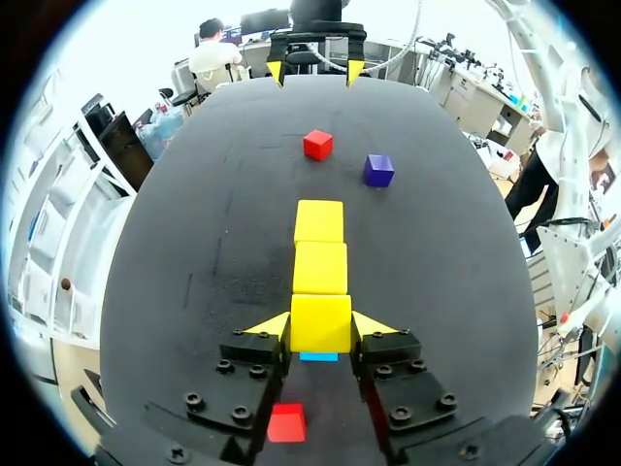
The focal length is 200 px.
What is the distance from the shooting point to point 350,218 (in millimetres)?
238

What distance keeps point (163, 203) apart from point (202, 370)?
246 mm

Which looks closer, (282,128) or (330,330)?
(330,330)

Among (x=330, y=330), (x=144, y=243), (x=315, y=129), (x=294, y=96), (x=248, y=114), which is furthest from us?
(x=294, y=96)

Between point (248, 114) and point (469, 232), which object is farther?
point (248, 114)

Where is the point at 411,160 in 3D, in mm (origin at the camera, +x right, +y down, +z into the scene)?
(150, -125, 294)

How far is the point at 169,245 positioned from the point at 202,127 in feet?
0.941

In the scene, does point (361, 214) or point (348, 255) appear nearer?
point (348, 255)

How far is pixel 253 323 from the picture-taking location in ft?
0.591

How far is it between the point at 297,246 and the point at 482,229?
0.934ft

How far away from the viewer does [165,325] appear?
0.169 meters

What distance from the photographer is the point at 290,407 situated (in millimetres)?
132

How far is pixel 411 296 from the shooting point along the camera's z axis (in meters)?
0.195

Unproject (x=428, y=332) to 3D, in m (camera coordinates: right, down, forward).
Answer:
(0.114, 0.100, 0.176)

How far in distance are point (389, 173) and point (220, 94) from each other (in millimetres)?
539

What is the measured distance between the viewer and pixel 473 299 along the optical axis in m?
0.190

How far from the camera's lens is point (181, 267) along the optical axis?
0.204 meters

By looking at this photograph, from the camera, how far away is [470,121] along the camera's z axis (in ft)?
4.102

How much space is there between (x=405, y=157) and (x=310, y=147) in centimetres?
15.4

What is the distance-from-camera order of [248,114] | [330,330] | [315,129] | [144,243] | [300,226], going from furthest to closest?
[248,114] → [315,129] → [144,243] → [300,226] → [330,330]

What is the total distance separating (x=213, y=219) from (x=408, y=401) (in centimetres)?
26.1

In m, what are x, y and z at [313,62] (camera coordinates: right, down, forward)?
(-0.055, -1.568, 1.336)

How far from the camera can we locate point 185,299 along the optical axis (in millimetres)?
187
